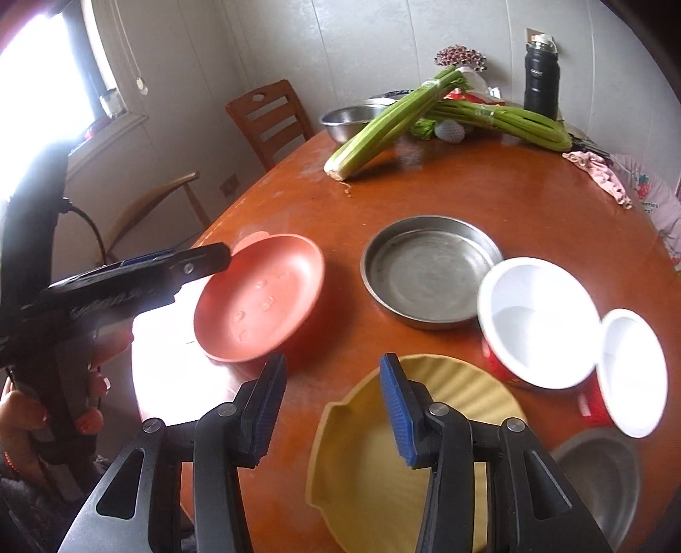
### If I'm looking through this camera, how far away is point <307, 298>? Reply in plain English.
Looking through the camera, point <307, 298> is about 245 mm away.

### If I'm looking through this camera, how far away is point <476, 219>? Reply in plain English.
Looking through the camera, point <476, 219> is about 285 mm away.

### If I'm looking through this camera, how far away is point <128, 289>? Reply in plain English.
Looking through the camera, point <128, 289> is about 85 mm away.

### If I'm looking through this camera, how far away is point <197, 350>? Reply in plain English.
Looking through the camera, point <197, 350> is about 247 mm away.

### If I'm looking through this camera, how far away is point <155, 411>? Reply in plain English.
Looking through the camera, point <155, 411> is about 206 mm away.

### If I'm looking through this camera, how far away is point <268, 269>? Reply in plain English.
Looking through the camera, point <268, 269> is about 289 mm away.

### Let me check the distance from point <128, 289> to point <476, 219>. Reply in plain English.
From point <128, 289> to point <476, 219> it is 341 mm.

